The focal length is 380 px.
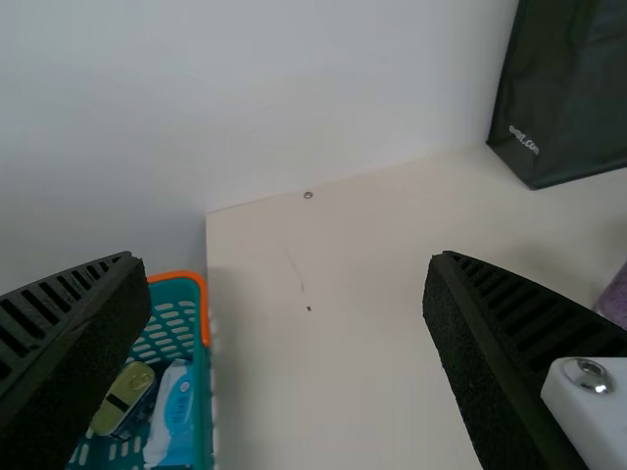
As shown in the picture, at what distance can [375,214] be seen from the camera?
1.854ft

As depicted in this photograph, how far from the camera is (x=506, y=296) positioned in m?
0.092

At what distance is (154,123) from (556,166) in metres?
0.559

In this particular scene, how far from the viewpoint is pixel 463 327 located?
88 mm

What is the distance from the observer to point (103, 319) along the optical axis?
3.50 inches

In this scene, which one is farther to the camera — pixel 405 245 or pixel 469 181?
pixel 469 181

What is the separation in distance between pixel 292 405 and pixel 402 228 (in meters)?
0.276

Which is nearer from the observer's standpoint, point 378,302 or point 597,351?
point 597,351

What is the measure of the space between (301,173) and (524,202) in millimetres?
330

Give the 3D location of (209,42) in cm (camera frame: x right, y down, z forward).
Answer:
(-12.2, -21.7, 44.3)

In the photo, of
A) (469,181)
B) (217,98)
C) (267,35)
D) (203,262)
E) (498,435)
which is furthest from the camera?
(203,262)

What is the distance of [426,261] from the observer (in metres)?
0.498

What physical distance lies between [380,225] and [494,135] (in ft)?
0.831

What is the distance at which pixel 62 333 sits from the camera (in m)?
0.079

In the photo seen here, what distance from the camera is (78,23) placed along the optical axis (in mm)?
403

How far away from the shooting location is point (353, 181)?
619 mm

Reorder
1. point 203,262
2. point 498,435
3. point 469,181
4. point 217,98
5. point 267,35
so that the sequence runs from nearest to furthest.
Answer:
point 498,435
point 267,35
point 217,98
point 469,181
point 203,262

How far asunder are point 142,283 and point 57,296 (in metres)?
0.023

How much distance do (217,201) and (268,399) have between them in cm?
31.8

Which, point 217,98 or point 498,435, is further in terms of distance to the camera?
point 217,98

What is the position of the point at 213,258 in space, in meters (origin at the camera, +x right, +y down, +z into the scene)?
(-0.146, 0.042, 0.557)

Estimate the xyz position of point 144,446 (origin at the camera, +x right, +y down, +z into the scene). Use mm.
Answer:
(-235, 303, 525)

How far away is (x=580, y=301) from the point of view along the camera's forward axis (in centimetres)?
43.4
